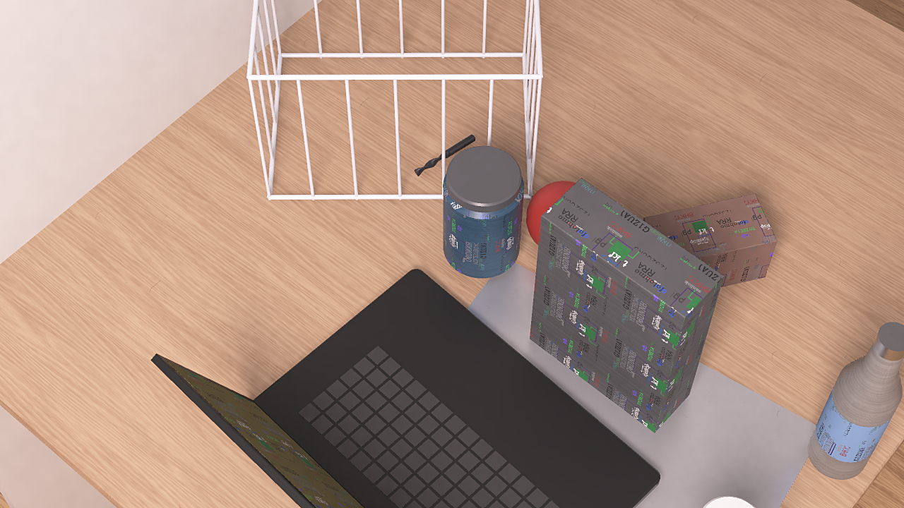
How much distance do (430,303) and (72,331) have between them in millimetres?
381

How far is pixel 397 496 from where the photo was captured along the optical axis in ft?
4.762

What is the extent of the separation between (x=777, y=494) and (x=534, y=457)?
9.58 inches

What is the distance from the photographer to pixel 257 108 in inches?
68.58

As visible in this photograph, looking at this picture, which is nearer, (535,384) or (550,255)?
(550,255)

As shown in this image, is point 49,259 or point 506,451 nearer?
point 506,451

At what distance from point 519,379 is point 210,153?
462 millimetres

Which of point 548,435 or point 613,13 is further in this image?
point 613,13

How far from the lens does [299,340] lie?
1.567 meters

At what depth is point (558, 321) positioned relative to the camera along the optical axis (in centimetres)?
149.3

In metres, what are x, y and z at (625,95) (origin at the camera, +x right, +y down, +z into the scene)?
(0.206, -0.188, 1.755)

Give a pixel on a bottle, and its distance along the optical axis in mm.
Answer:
(859, 407), 1361 mm

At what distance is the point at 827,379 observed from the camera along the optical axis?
1.544 meters

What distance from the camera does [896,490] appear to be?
229.0 cm

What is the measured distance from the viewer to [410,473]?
146.5 centimetres

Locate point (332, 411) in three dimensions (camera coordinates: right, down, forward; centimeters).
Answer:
(-12.1, 16.0, 150.3)

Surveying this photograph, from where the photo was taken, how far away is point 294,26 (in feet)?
5.950

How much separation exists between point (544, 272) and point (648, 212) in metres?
0.260
